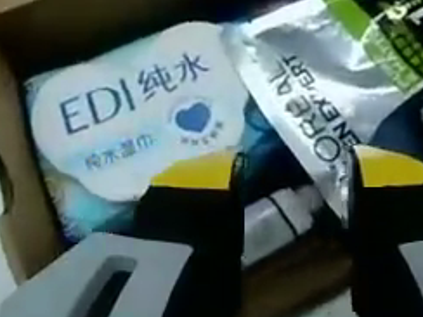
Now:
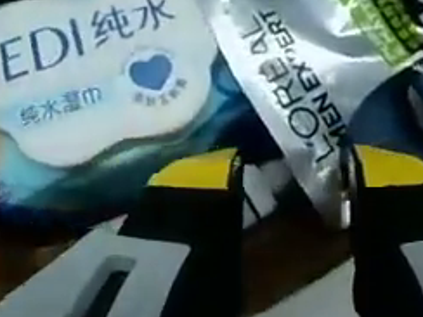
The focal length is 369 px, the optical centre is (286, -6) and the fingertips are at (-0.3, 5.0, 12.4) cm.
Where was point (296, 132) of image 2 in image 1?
[321, 157]
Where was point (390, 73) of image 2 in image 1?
[405, 98]
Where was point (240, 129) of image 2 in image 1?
[272, 159]
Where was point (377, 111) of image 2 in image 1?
[392, 132]
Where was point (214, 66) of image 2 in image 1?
[246, 108]
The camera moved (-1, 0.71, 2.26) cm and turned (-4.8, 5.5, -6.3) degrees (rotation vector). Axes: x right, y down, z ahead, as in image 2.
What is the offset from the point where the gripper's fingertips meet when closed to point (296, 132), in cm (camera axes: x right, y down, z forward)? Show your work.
In image 1: (321, 157)
Lens distortion: noticeable, but triangulation still works here
With the camera's turn undone = (321, 157) rotated by (4.8, -5.5, 6.3) degrees = (269, 122)
Parallax in x = 269 - 296 = -27 px
Pixels from centre = 269 - 286 = -17 px
Depth = (focal length · move right - pixels from centre · move ahead) / parallax = (369 · (-1) - (-17) · 2.26) / (-27) = (-369 - (-38.42)) / (-27) = -330.58 / (-27) = 12.2 cm
Right of the camera ≈ 0.4 cm
Down from the camera ≈ 4.8 cm
From the fingertips = (right, down, depth) - fingertips = (0.4, 4.8, 12.2) - (-0.3, 5.0, 12.4) = (0.7, -0.2, -0.2) cm
Would the fingertips close on that exact spot? yes
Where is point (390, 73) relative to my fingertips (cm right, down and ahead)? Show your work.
In image 1: (405, 98)
Lens distortion: noticeable, but triangulation still works here
With the camera's turn undone = (405, 98) rotated by (4.8, -5.5, 6.3) degrees = (355, 73)
Parallax in x = 355 - 390 = -35 px
Pixels from centre = 355 - 286 = 69 px
Depth = (focal length · move right - pixels from centre · move ahead) / parallax = (369 · (-1) - 69 · 2.26) / (-35) = (-369 - 155.94) / (-35) = -524.94 / (-35) = 15.0 cm
Right of the camera ≈ 4.4 cm
Down from the camera ≈ 3.4 cm
From the fingertips = (right, down, depth) - fingertips = (4.4, 3.4, 15.0) - (-0.3, 5.0, 12.4) = (4.7, -1.6, 2.6) cm
Would the fingertips close on that exact spot? no
